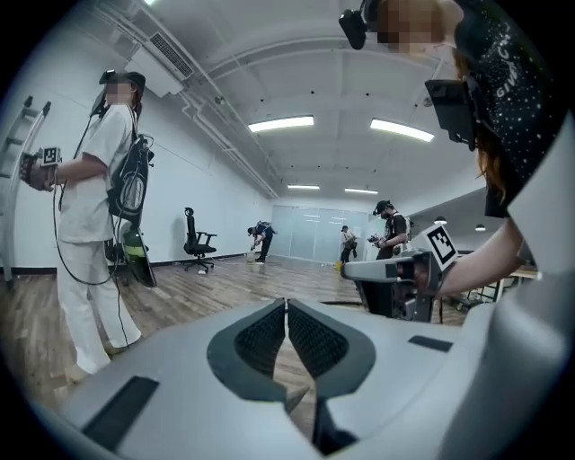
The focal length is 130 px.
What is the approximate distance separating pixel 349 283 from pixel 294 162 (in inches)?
180.14

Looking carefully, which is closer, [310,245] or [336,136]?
[336,136]

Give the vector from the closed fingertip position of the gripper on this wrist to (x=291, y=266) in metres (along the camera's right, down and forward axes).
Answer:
(0.115, 1.106, 4.182)

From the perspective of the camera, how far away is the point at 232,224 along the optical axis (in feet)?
13.696

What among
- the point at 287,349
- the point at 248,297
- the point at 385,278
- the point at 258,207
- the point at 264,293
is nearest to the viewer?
the point at 385,278

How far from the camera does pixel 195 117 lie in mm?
1813

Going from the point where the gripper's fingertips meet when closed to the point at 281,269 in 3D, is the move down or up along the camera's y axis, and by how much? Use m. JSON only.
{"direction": "down", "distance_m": 1.037}

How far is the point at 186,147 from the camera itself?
2235 millimetres

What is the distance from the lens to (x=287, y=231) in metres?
6.291

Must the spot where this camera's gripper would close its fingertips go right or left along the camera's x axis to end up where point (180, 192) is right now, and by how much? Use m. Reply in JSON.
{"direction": "left", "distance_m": 2.250}

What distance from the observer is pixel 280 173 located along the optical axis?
563.5 centimetres

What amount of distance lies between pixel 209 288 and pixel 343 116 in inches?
172.78

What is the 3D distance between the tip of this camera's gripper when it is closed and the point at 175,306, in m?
1.700

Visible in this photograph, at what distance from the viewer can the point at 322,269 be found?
173.65 inches

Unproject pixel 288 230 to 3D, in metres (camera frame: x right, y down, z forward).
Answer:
(0.052, -0.006, 6.290)

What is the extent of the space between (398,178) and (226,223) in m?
6.762

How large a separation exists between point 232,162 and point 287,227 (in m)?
3.642

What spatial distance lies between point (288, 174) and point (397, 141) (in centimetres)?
418.6

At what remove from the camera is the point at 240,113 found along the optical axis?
8.727 ft

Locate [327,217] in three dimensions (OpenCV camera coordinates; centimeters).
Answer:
(178.7, -57.3, 594.3)

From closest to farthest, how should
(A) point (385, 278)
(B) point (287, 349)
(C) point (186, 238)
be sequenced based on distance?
1. (A) point (385, 278)
2. (B) point (287, 349)
3. (C) point (186, 238)

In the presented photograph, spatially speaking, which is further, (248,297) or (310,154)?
(310,154)

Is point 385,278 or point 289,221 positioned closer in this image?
point 385,278

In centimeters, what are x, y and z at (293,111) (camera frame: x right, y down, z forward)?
(13.3, -281.5, 260.4)

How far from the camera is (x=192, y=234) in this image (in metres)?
2.283

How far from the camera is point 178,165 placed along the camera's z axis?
2169mm

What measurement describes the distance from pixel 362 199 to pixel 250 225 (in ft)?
16.487
